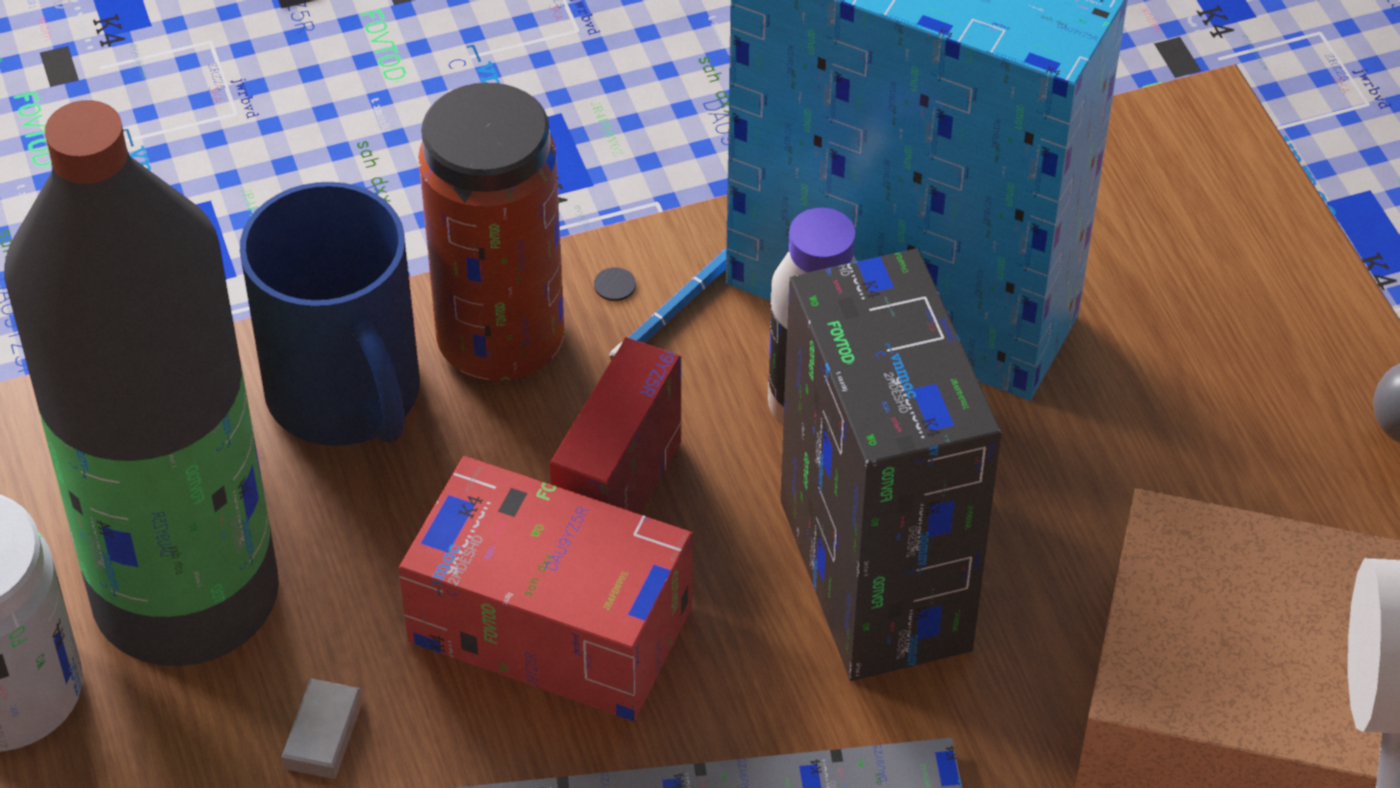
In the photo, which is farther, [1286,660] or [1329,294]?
[1329,294]

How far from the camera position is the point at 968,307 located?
4.860 feet

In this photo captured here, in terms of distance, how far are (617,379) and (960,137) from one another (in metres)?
0.195

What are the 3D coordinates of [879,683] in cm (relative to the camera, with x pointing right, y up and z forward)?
(8.2, -13.2, 140.9)

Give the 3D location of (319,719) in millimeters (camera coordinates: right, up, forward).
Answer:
(-171, -146, 1381)

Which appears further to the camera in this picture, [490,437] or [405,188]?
[405,188]

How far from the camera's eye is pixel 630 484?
4.704 ft

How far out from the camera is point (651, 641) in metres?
1.377

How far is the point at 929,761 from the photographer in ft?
4.499

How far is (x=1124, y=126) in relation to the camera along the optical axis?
1628mm

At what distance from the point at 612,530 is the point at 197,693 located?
20.5 centimetres

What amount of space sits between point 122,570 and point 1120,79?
170.1 centimetres

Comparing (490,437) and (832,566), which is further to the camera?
(490,437)

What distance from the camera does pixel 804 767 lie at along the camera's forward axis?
1.369 m

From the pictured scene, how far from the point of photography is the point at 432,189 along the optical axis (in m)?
1.419

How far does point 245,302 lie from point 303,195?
126.9 centimetres

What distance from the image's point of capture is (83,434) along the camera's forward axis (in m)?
1.283
